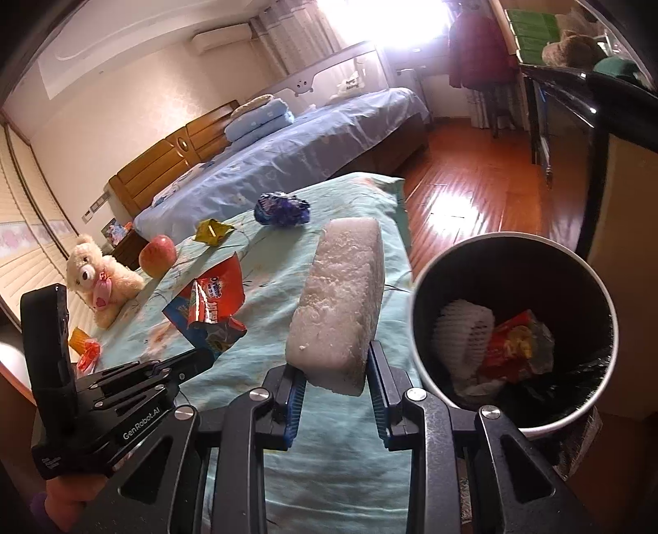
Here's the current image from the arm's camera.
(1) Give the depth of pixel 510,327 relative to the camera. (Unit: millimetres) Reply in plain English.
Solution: The estimated depth of pixel 510,327 from the camera is 214 mm.
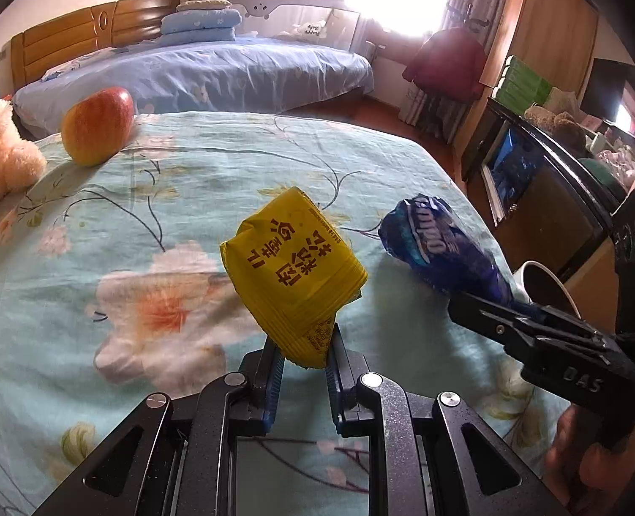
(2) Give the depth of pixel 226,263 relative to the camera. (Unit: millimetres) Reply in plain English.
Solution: The estimated depth of pixel 226,263 from the camera is 93 mm.
